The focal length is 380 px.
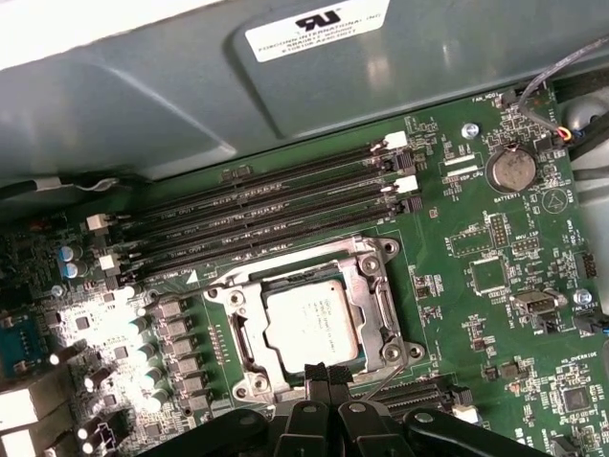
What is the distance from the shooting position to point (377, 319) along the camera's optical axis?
7.37 inches

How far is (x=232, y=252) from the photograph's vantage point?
196 mm

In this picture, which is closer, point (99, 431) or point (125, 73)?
point (125, 73)

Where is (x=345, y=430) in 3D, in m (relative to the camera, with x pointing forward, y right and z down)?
(0.100, 0.011, 0.054)

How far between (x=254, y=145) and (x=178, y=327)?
0.10 metres

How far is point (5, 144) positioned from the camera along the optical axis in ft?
0.35

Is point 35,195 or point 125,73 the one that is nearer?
point 125,73

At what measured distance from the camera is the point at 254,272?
195 millimetres

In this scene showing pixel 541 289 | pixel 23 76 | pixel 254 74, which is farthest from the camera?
pixel 541 289

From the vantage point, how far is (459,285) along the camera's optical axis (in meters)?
0.19

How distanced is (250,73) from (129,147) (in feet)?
0.22

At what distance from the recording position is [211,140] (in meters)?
0.15

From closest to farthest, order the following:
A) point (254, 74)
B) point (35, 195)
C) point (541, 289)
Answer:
point (254, 74) → point (35, 195) → point (541, 289)

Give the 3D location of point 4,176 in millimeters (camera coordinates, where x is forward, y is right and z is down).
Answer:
(137, -109, -19)

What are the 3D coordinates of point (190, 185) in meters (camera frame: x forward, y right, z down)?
(0.195, -0.059, -0.022)

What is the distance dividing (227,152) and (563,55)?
0.15 meters

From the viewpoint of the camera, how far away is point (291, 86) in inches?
4.48

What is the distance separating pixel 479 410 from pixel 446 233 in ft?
0.31

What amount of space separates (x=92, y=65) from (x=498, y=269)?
189mm

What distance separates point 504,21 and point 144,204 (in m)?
0.17

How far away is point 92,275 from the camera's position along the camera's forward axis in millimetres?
201

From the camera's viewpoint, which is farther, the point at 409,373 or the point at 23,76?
the point at 409,373

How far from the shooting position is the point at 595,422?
19.2 centimetres
